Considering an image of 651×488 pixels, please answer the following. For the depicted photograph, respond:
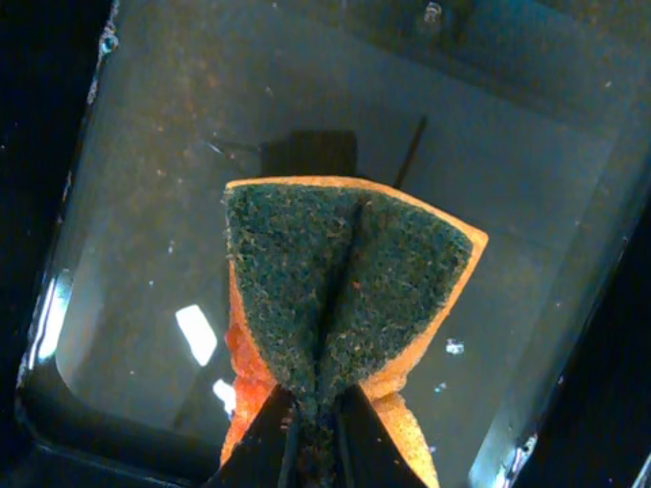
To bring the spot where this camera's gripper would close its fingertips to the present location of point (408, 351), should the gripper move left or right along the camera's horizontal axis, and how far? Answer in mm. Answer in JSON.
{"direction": "right", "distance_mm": 20}

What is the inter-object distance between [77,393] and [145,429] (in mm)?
26

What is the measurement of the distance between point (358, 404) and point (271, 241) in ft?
0.11

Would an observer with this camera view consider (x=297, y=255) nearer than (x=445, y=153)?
Yes

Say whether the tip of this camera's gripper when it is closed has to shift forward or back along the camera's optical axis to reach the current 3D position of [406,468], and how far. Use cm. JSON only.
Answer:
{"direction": "back", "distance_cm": 3.6}

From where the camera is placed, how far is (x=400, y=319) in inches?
3.30

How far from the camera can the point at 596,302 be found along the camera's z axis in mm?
148

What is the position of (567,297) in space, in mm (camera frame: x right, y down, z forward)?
(81, 18, 148)

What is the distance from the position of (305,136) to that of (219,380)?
3.39 inches

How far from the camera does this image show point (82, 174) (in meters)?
0.13

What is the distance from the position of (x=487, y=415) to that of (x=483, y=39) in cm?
12.4

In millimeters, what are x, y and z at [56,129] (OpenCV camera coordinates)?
(-75, -32, 120)

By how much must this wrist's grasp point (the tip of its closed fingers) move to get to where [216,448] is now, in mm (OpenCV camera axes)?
(-35, 38, 58)

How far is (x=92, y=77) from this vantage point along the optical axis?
0.13m

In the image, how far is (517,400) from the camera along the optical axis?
0.507ft

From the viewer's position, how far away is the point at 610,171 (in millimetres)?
141

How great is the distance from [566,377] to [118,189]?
160mm

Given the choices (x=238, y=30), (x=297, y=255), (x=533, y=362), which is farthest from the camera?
(x=533, y=362)

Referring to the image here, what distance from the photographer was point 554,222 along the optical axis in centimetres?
14.3

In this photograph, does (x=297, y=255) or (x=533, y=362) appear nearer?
(x=297, y=255)

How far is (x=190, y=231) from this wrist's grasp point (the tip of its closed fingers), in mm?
71

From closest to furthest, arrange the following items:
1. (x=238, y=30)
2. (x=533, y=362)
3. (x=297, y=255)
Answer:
(x=297, y=255) → (x=238, y=30) → (x=533, y=362)

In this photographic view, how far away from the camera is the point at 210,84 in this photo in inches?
5.17

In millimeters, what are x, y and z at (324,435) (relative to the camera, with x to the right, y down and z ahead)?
(0, 35, 79)

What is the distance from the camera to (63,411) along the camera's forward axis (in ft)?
0.48

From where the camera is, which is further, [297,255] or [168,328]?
[168,328]

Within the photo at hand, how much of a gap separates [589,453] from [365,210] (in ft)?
0.37
